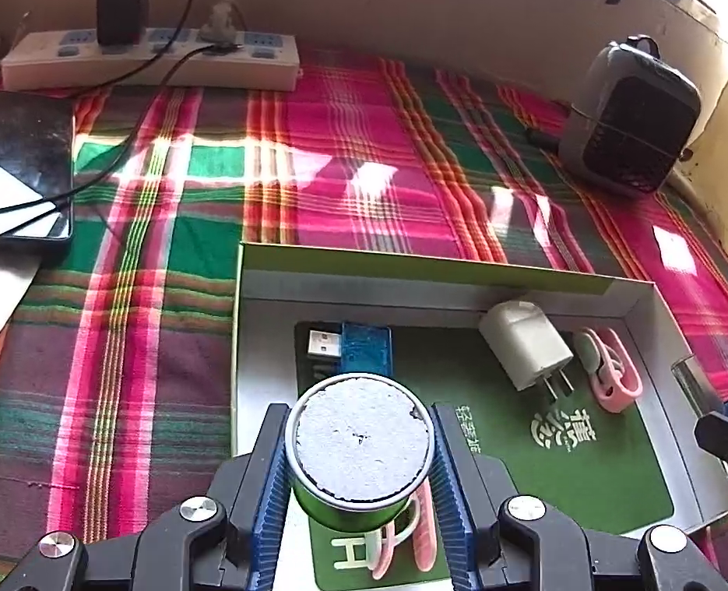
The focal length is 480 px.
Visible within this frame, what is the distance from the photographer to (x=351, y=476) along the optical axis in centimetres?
9.8

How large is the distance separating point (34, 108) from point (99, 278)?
160 mm

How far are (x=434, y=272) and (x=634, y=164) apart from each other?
283mm

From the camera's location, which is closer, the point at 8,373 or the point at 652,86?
the point at 8,373

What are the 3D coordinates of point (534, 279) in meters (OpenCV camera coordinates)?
(0.088, -0.008, 0.237)

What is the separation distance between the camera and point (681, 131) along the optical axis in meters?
0.34

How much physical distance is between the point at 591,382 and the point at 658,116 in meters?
0.26

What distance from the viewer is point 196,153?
11.14 inches

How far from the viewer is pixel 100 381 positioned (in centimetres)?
17.4

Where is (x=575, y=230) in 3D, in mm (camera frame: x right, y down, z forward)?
(162, -50, 341)

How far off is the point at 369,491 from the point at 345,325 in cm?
11.1

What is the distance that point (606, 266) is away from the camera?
322mm

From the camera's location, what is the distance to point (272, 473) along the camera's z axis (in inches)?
3.65

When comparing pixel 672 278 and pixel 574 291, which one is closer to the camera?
pixel 574 291

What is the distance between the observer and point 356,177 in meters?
0.30

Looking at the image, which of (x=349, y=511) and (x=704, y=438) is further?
(x=704, y=438)

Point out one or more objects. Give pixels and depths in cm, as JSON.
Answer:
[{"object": "pink case", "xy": [421, 534], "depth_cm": 15.2}, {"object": "small green tin", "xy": [362, 458], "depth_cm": 10.1}]

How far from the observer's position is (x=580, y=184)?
1.313ft
